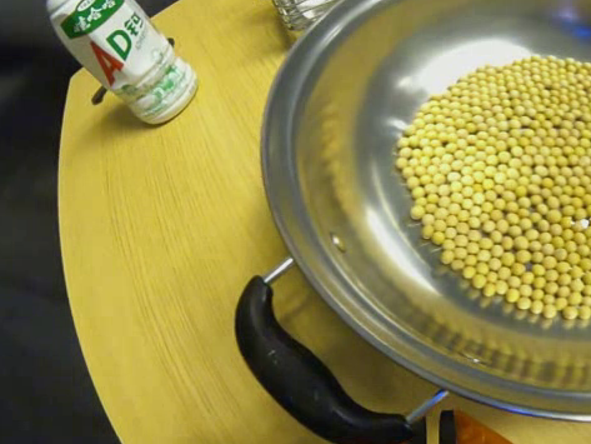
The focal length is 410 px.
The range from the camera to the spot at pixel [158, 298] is 9.8 inches.
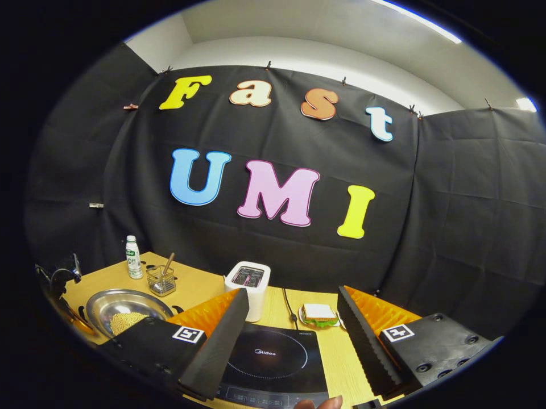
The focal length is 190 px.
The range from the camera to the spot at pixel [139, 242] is 33.0 inches.
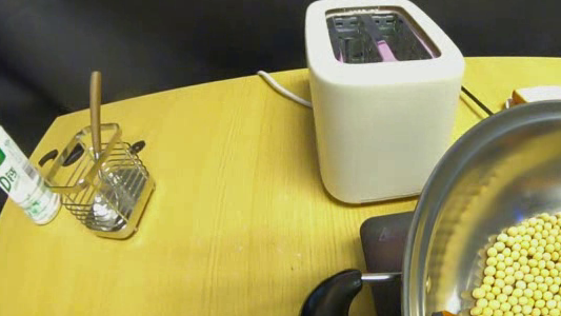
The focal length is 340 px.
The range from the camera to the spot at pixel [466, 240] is 6.3 inches.
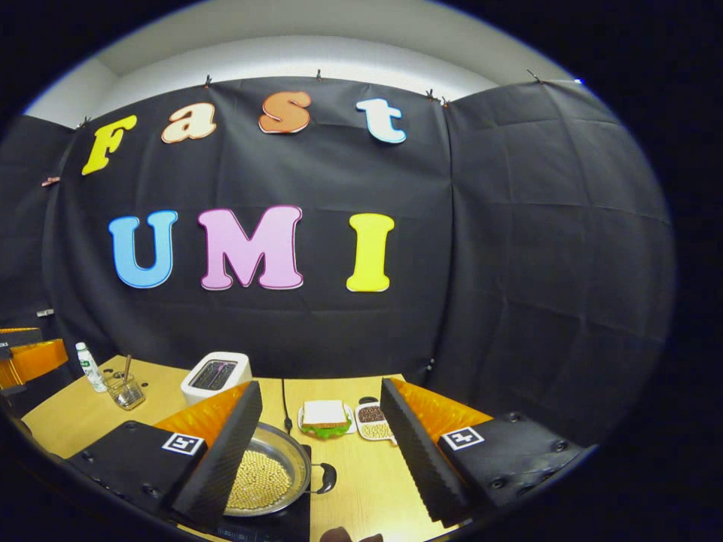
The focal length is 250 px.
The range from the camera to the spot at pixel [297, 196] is 32.3 inches.
